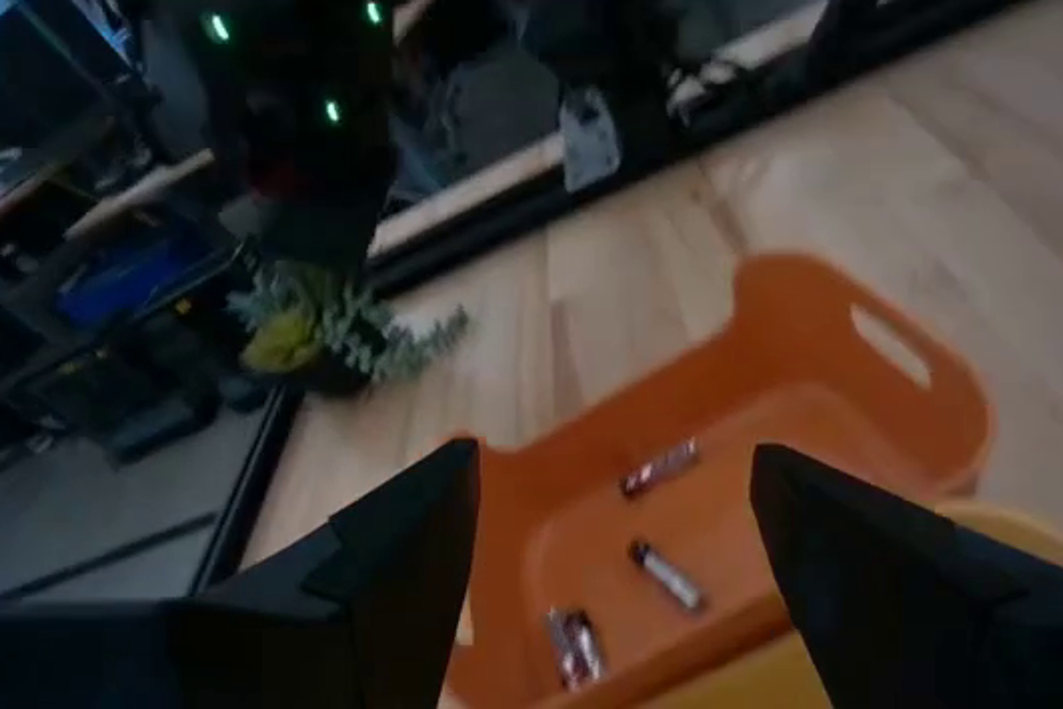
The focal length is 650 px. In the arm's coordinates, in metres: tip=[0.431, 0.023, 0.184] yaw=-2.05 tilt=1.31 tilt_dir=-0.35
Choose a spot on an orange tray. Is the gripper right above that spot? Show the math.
Orange tray: pixel (761, 499)
Spot straight below the gripper: below the image
Gap right in the image ≈ 0.021 m
Gap up in the image ≈ -0.007 m (as if seen from straight overhead; perspective puts the point's pixel above the landing spot)
Image right, in the arm's axes = (cos(yaw), sin(yaw)) = (cos(-2.05), sin(-2.05)) = (-0.461, -0.887)
Image up, in the arm's axes = (-sin(yaw), cos(yaw)) = (0.887, -0.461)
Move = gap right × image right + gap up × image up = 0.021 × (-0.461, -0.887) + (-0.007) × (0.887, -0.461) = (-0.016, -0.015) m
New position = tip + move = (0.431, 0.023) + (-0.016, -0.015) = (0.415, 0.008) m
Distance to move = √((-0.016)² + (-0.015)²) = 0.022 m
Lined up (within 0.02 m)? 0.022 ≥ 0.02, so no
